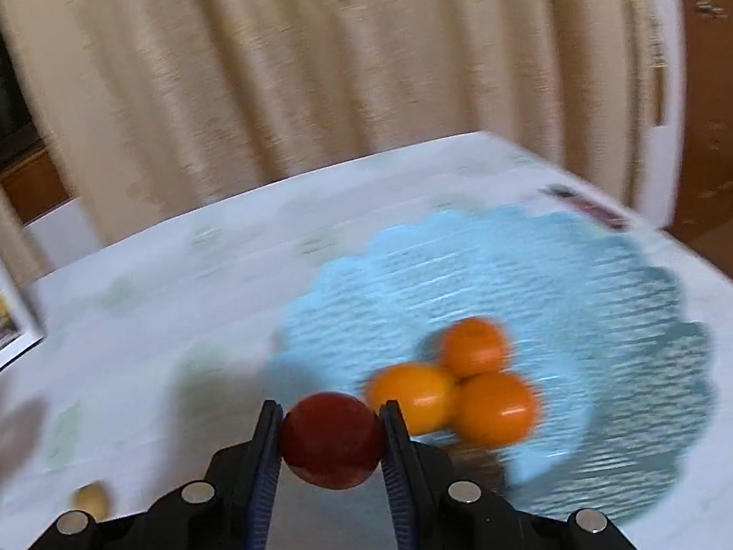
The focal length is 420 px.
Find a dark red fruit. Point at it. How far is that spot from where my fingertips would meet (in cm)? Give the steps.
Where the fingertips would meet: at (329, 425), depth ≈ 12.9 cm
Dark red fruit: at (332, 440), depth ≈ 10.3 cm
Ahead = object depth − fingertip depth = 10.3 − 12.9 = -2.6 cm
Right of the fingertips ≈ 0.0 cm
Down from the fingertips ≈ -0.3 cm
Distance = √(ahead² + right² + down²) = √((-2.6)² + 0.0² + (-0.3)²) = 2.6 cm
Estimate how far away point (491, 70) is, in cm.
63.0
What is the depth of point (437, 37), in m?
0.628
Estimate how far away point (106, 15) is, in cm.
44.9
